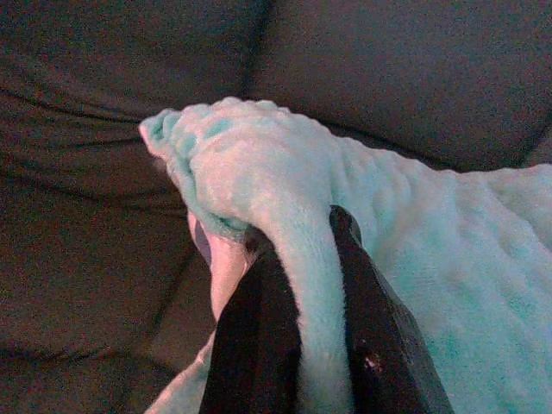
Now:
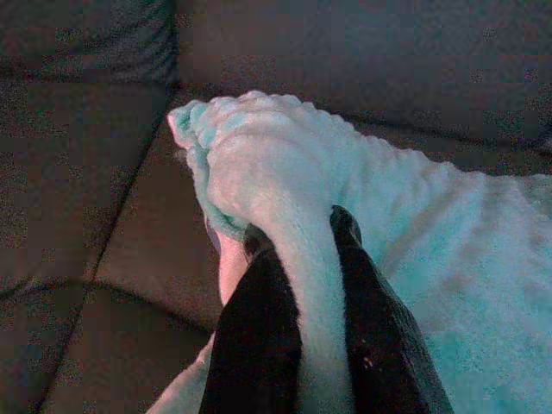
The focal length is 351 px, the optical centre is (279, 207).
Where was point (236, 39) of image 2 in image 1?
hidden
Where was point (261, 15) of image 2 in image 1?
hidden
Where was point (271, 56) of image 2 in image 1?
hidden
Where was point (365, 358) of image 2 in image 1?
on the gripper
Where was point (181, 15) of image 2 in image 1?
hidden
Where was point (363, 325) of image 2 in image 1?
on the gripper
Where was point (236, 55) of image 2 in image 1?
hidden
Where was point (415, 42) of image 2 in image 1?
hidden
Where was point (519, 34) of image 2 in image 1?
hidden
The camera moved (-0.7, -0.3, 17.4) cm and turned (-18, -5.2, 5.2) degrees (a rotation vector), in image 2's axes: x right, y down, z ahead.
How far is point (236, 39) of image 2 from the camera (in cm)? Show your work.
Same point in image 1: hidden, so can't triangulate
Depth ≈ 39.3 cm
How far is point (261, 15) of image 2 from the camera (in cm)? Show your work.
Same point in image 1: hidden, so can't triangulate
Depth ≈ 37.9 cm
